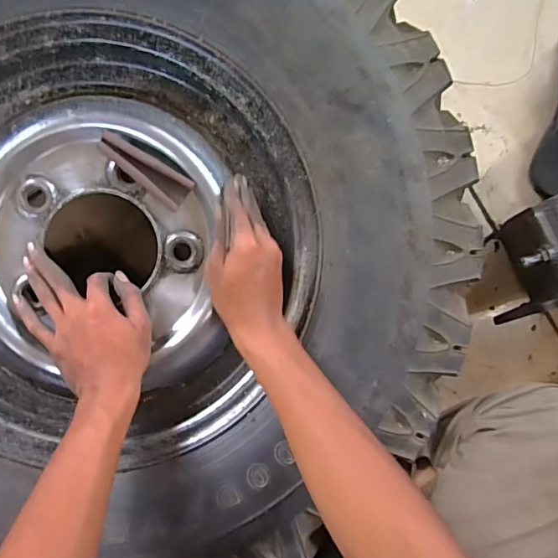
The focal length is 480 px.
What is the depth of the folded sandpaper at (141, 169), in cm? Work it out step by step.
Opposite edges: (101, 136), (186, 197)
Physical size ≈ 10.8 cm
Size in the image = sqrt((186 - 101)^2 + (197 - 136)^2) = 105 px
Distance from the camera = focal length * physical size / size in the image = 480 * 10.8 / 105 = 49.4 cm
